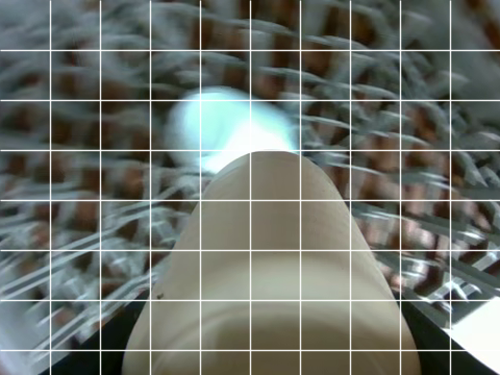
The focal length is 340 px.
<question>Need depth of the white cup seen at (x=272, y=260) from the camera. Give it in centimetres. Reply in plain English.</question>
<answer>6.5 centimeters from the camera.</answer>
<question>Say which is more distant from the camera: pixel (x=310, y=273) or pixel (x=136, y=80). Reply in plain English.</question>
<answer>The more distant is pixel (x=136, y=80).</answer>
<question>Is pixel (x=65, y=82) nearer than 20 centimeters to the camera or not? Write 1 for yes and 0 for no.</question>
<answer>0</answer>
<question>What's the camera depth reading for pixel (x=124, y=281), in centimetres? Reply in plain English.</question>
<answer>Looks like 33.3 centimeters.</answer>
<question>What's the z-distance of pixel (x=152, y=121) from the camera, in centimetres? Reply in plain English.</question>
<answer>32.9 centimeters or so.</answer>
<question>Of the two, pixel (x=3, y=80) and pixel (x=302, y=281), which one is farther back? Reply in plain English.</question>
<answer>The farther one is pixel (x=3, y=80).</answer>
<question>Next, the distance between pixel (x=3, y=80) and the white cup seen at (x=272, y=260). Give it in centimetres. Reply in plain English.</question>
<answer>Roughly 36.0 centimeters.</answer>
